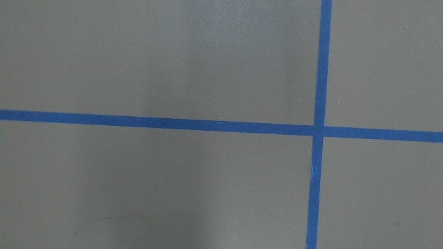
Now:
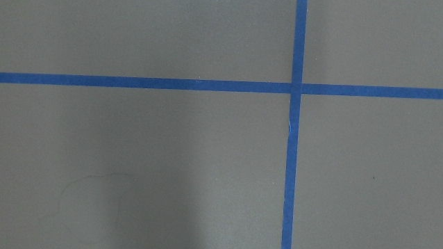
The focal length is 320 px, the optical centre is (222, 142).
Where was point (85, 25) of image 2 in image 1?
[108, 65]
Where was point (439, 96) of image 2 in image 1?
out of view
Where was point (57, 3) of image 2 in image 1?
[81, 43]
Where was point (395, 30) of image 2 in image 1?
[416, 76]
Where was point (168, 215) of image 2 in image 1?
out of view
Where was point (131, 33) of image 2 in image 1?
[154, 73]
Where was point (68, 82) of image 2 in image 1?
[87, 121]
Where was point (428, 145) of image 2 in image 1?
out of view
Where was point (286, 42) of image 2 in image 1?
[308, 86]
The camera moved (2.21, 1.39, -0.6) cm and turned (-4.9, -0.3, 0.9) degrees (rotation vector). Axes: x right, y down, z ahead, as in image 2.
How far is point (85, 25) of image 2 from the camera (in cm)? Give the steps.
Same point in image 1: (108, 65)
Lens distortion: small
Corrected for the turn = (108, 65) rotated by (4.9, 0.3, -0.9) degrees = (106, 37)
Disparity in x = 106 - 85 = 21 px
Pixels from centre = 106 - 222 = -116 px
Depth = (focal length * move right - pixels from centre * move ahead) / disparity = (320 * 2.21 - (-116) * (-0.6)) / 21 = (707.2 - 69.6) / 21 = 637.6 / 21 = 30.4 cm
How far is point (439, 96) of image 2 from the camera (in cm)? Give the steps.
Same point in image 1: out of view, so can't triangulate
Depth by eye ≈ 31.3 cm
